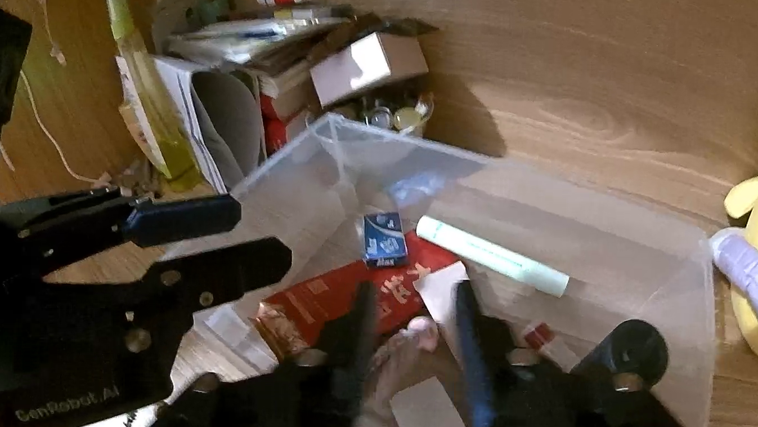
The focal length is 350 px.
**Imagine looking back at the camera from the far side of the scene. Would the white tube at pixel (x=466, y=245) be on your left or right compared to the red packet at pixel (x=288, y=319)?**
Left

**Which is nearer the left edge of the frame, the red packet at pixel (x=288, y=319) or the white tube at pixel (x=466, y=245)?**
The red packet

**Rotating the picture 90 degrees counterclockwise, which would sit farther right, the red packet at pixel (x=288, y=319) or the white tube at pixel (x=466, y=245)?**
The red packet

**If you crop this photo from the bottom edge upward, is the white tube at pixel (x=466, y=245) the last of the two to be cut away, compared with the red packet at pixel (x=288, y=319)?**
Yes

